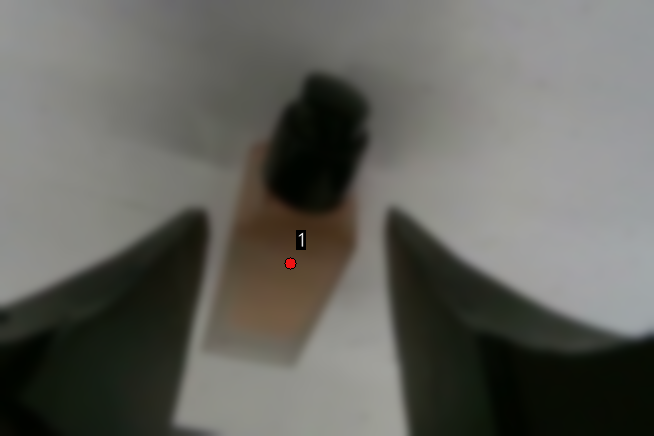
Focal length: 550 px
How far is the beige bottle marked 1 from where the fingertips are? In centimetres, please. 1.3 centimetres
